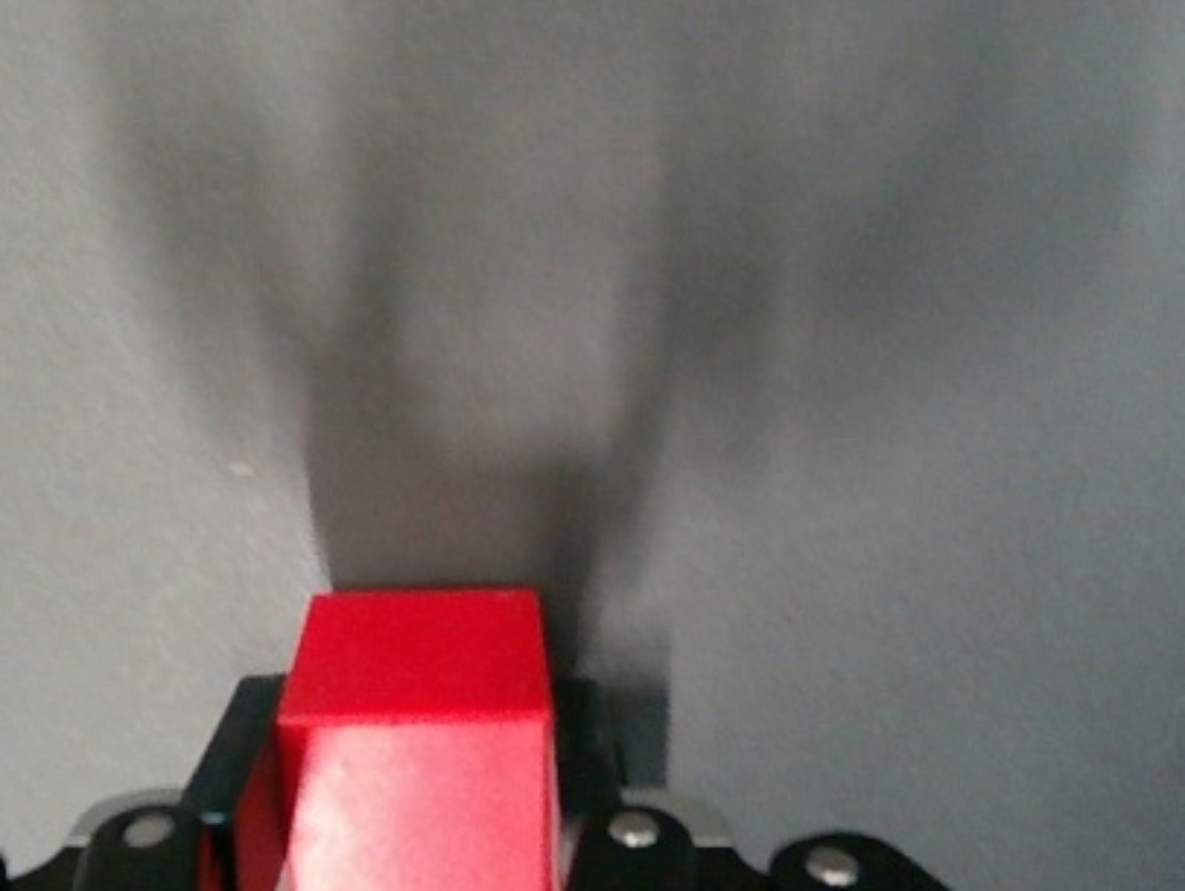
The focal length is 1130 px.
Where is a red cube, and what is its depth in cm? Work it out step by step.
Location: (418, 772)
Endpoints: (284, 771), (553, 763)
Span in pixels = sqrt((553 - 284)^2 + (771 - 763)^2) = 269 px
Physical span: about 3.2 cm
Depth = focal length * physical span / span in pixels = 1130 * 3.2 / 269 = 13.4 cm
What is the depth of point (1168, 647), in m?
0.178
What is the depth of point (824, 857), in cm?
10.9
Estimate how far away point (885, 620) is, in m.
0.177
